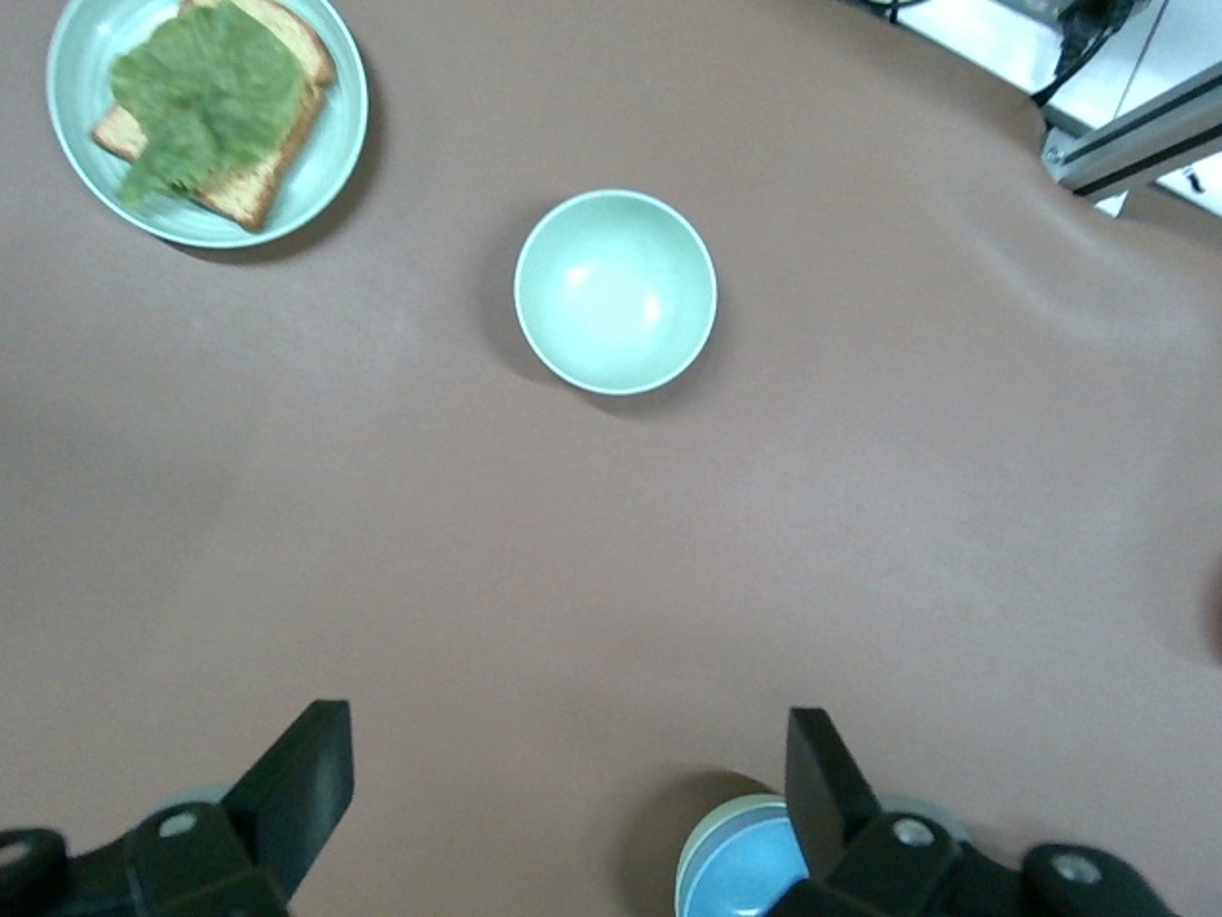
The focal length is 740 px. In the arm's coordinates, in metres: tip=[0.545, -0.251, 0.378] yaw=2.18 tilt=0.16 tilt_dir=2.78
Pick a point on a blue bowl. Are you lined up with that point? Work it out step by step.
Blue bowl: pixel (739, 860)
Where the gripper would land: (537, 553)
Error right in the image ≈ 0.140 m
Error up in the image ≈ -0.223 m
Image right, in the arm's axes = (cos(yaw), sin(yaw)) = (cos(2.18), sin(2.18)) = (-0.572, 0.820)
Image up, in the arm's axes = (-sin(yaw), cos(yaw)) = (-0.820, -0.572)
Move = error right × image right + error up × image up = 0.140 × (-0.572, 0.820) + (-0.223) × (-0.820, -0.572) = (0.103, 0.242) m
Target = tip + move = (0.545, -0.251) + (0.103, 0.242) = (0.648, -0.009) m
Length of the move = √(0.103² + 0.242²) = 0.263 m
Lined up (within 0.02 m)? 0.263 ≥ 0.02, so no
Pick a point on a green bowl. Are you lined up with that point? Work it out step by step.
Green bowl: pixel (617, 281)
Where the gripper would land: (537, 553)
Error right in the image ≈ 0.062 m
Error up in the image ≈ 0.196 m
Image right, in the arm's axes = (cos(yaw), sin(yaw)) = (cos(2.18), sin(2.18)) = (-0.572, 0.820)
Image up, in the arm's axes = (-sin(yaw), cos(yaw)) = (-0.820, -0.572)
Move = error right × image right + error up × image up = 0.062 × (-0.572, 0.820) + 0.196 × (-0.820, -0.572) = (-0.196, -0.061) m
Target = tip + move = (0.545, -0.251) + (-0.196, -0.061) = (0.349, -0.312) m
Length of the move = √((-0.196)² + (-0.061)²) = 0.205 m
Lined up (within 0.02 m)? 0.205 ≥ 0.02, so no
